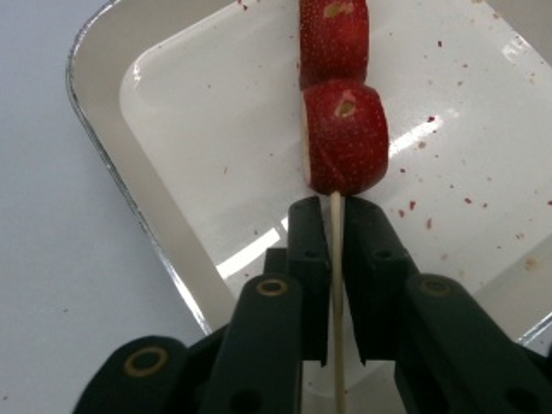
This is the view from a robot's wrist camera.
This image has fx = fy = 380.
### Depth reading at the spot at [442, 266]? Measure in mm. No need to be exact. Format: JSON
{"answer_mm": 110}

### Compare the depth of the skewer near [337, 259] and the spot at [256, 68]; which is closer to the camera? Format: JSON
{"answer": "skewer near [337, 259]"}

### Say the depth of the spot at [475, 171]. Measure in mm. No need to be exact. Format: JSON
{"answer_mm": 117}

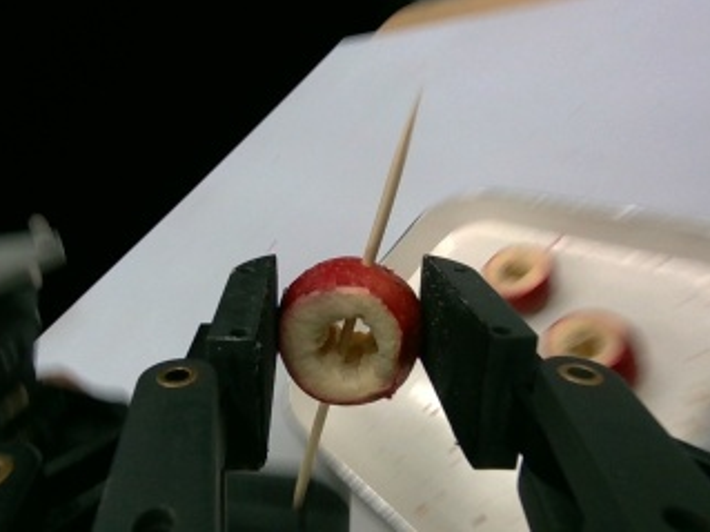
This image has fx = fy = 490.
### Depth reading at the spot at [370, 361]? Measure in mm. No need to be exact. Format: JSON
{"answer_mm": 83}

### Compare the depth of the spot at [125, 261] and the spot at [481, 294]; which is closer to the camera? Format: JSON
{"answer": "spot at [481, 294]"}

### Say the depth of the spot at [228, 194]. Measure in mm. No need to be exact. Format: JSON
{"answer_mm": 488}

